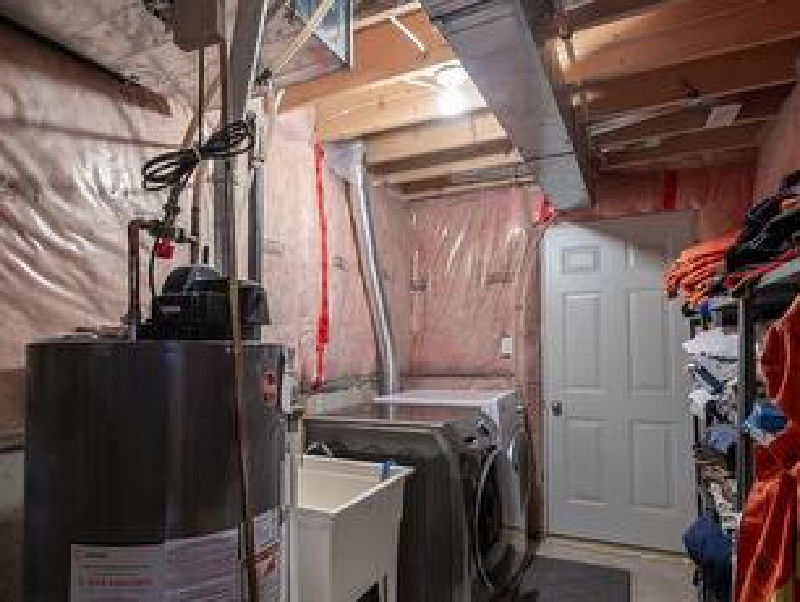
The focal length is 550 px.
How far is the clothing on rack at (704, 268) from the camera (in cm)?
215.3
